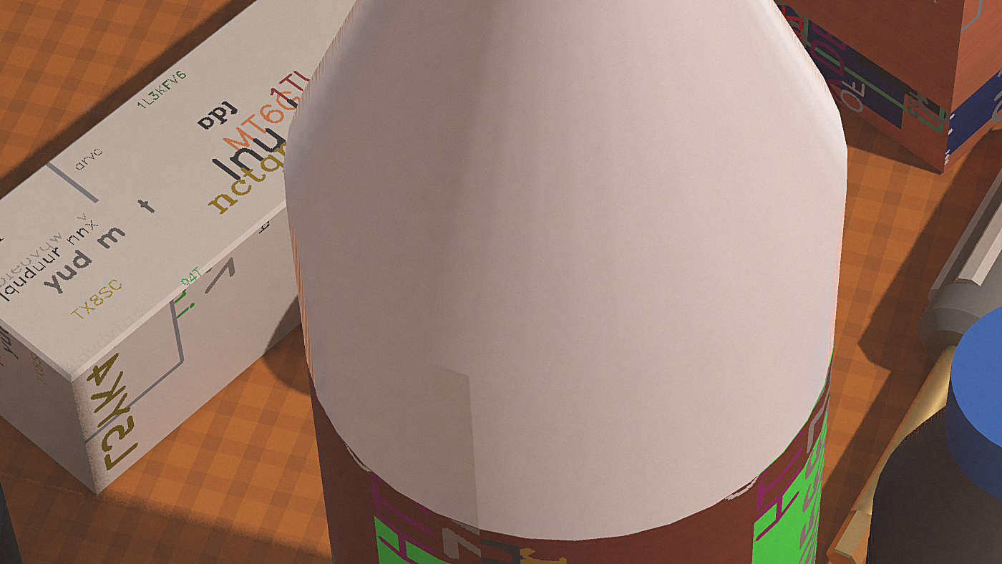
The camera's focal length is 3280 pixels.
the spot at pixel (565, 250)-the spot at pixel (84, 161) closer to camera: the spot at pixel (565, 250)
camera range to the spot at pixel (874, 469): 61.8cm
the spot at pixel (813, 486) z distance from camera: 48.0cm
